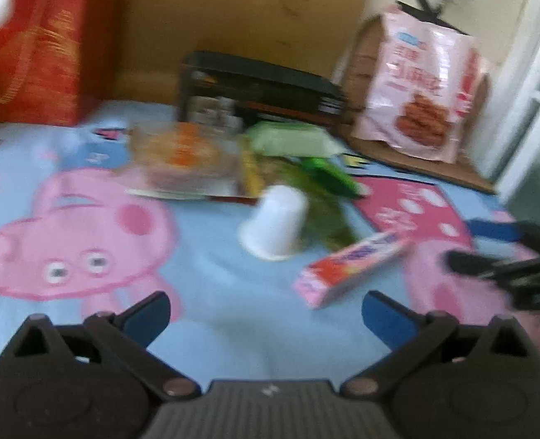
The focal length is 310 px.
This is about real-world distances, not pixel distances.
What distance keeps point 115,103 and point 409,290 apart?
1.387ft

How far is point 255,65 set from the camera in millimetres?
368

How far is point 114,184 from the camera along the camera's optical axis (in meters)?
0.24

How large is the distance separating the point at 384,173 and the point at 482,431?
0.39 meters

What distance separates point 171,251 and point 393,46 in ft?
1.40

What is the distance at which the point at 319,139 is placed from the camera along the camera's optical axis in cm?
28.1

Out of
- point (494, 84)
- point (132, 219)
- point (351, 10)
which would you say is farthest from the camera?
point (494, 84)

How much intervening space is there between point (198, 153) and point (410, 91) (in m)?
0.36

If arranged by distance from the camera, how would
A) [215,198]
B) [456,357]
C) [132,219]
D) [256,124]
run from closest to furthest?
[456,357] < [132,219] < [215,198] < [256,124]

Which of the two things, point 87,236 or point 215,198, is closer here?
point 87,236

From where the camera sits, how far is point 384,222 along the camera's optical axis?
0.30 m

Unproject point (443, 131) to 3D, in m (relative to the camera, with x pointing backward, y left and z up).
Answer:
(-0.443, -0.290, 0.148)

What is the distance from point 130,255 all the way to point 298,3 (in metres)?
0.40

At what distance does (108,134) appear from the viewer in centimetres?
30.3

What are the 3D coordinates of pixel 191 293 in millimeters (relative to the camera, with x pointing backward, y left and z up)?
(-189, 50, -47)

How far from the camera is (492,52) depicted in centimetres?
47.1

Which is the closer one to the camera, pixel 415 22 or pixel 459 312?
pixel 459 312

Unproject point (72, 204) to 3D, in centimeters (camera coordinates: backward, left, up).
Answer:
(-21.3, 15.9, 1.3)

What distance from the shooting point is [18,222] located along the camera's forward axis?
0.18 meters

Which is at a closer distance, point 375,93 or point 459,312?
point 459,312

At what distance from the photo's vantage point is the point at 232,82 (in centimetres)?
30.8

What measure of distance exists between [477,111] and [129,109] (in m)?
0.69

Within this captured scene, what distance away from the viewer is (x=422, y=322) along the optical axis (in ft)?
0.31
